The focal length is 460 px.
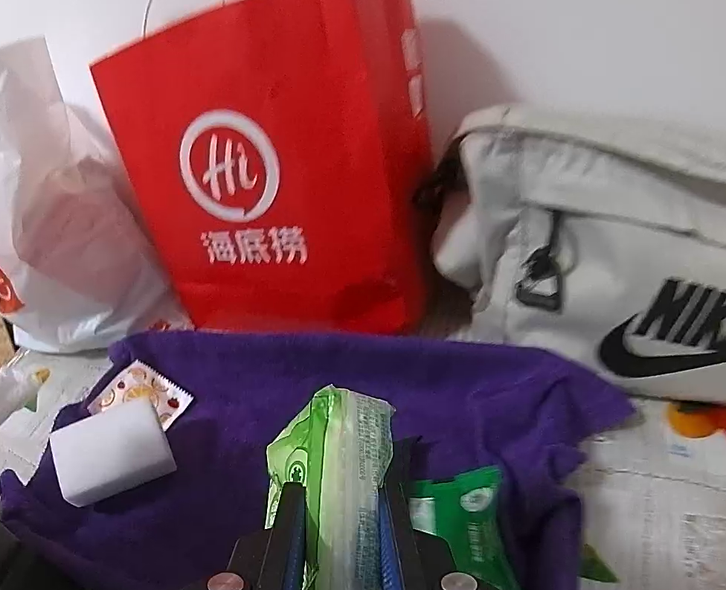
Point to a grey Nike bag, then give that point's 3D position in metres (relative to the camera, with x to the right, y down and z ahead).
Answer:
(667, 260), at (0.180, -0.029, 0.230)

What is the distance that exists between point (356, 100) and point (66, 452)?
0.29 metres

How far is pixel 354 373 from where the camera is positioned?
0.32m

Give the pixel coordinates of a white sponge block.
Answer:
[109,457]

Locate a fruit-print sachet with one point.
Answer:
(139, 390)

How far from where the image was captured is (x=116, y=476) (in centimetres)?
24.1

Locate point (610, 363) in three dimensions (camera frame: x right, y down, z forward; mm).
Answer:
(161, 38, 265)

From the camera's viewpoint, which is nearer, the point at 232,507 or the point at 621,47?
the point at 232,507

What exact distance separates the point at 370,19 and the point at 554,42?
163 millimetres

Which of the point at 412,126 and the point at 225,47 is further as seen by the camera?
the point at 412,126

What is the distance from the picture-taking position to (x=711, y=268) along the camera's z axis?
220mm

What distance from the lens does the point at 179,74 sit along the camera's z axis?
281mm

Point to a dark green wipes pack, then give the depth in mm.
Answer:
(470, 528), 202 mm

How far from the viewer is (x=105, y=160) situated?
0.46m

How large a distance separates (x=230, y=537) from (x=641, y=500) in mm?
246

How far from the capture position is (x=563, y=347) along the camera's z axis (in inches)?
10.93

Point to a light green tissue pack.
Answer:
[340,469]

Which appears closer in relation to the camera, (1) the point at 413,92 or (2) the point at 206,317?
(1) the point at 413,92

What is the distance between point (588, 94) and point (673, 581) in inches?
13.83

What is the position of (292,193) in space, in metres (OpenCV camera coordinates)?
(-0.047, -0.071, 0.308)

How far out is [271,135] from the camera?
0.29m

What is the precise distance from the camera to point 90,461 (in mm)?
241
